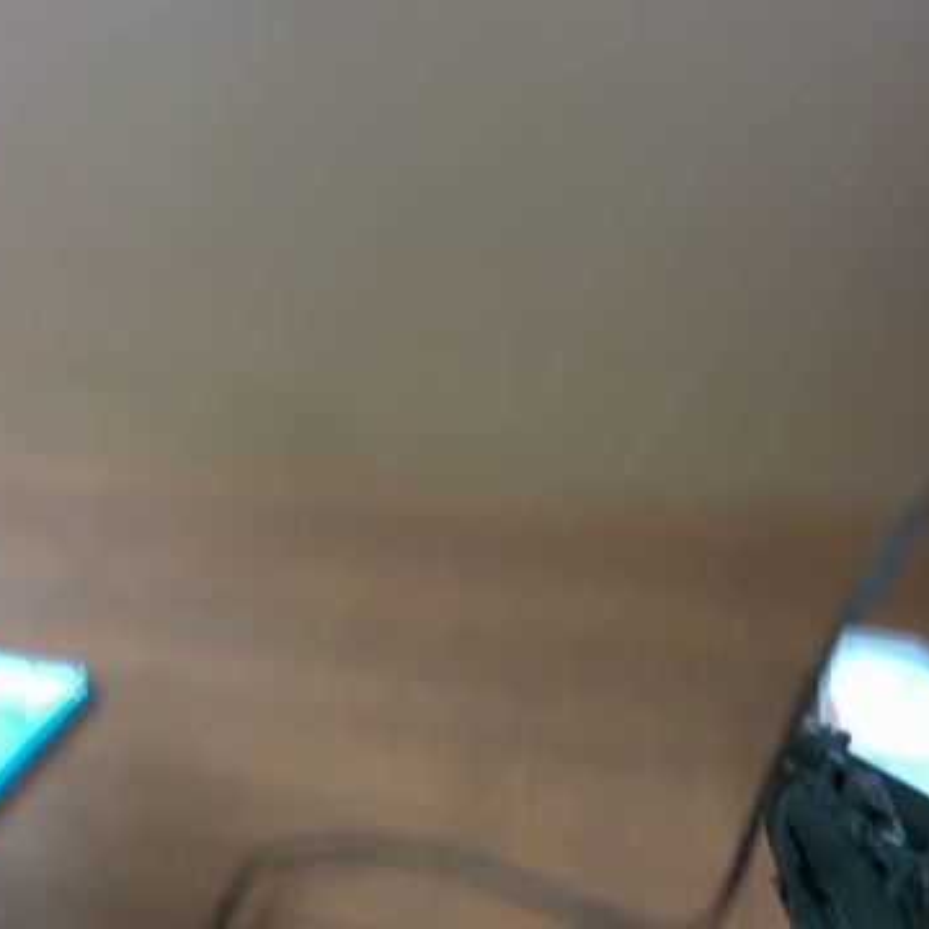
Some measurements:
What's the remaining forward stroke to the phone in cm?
25.2
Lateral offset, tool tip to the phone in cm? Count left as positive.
+17.7
